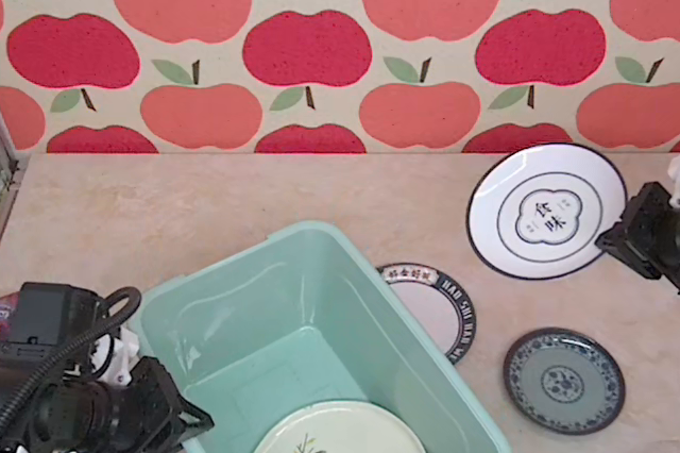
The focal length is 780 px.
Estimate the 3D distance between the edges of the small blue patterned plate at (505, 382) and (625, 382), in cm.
15.1
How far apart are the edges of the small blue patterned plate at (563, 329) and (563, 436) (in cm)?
14.3
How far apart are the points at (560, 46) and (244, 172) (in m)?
0.510
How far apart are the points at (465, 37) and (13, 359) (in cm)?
77.3
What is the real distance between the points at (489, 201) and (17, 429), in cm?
59.9
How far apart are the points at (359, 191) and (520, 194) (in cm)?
34.3
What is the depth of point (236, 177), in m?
1.213
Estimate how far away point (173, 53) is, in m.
1.126
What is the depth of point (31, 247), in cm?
112.4
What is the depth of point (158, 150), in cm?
126.3
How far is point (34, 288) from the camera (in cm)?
59.8
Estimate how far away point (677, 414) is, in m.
0.966
